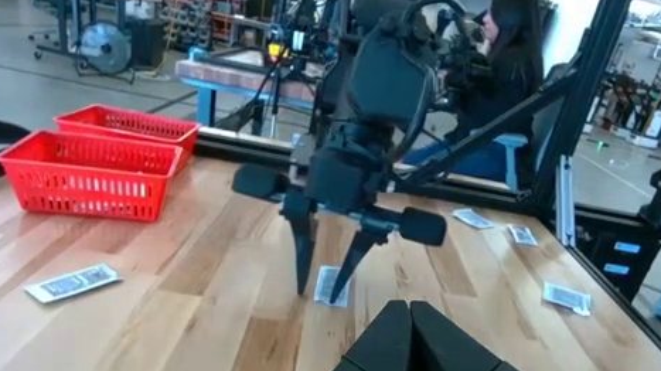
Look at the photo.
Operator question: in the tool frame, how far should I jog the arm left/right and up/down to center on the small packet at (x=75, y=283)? left: 25.6 cm, down: 10.0 cm
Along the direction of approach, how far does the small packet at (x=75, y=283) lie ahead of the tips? 24.5 cm
